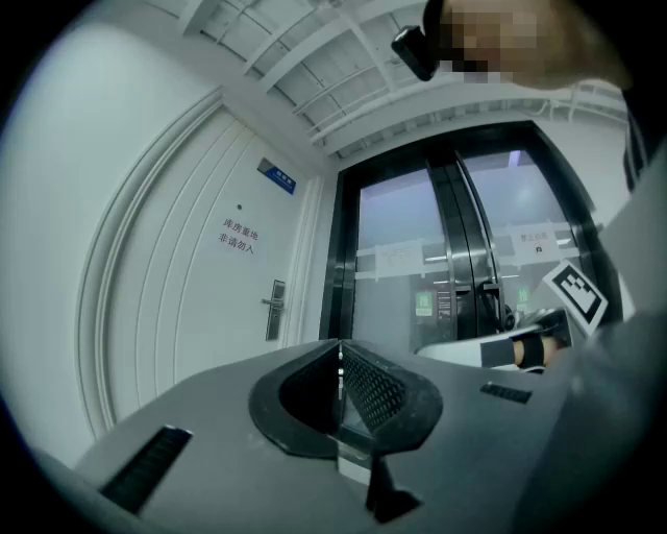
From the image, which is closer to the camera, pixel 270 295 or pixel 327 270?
pixel 270 295

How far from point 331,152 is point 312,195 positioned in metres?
0.672

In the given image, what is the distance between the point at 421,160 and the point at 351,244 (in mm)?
1073

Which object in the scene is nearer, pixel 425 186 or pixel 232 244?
pixel 232 244

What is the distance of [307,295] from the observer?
3.310ft

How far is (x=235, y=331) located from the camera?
610 millimetres

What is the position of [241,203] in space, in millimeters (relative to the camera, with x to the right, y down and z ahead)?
(-469, -308, 689)

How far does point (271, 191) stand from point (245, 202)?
20.0 cm

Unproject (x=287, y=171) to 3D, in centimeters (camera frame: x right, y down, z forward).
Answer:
(-32.7, -63.8, 95.2)

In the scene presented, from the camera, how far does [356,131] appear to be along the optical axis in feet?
3.933

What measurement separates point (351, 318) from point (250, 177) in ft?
3.578

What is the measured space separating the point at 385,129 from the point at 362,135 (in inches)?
12.53

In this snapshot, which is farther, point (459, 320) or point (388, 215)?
point (388, 215)

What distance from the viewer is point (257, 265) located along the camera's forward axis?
29.61 inches

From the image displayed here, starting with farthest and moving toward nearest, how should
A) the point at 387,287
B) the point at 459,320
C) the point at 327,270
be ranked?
the point at 327,270
the point at 387,287
the point at 459,320

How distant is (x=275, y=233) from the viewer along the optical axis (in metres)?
0.858

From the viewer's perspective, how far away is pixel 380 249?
1.143 meters

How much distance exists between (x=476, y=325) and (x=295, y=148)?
1662mm

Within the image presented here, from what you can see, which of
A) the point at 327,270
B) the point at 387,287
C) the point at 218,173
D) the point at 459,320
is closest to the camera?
the point at 218,173

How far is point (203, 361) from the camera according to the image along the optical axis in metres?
0.471

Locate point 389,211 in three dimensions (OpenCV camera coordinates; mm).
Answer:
(444, -447, 1219)

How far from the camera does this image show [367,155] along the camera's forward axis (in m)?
1.449

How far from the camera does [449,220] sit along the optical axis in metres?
0.929
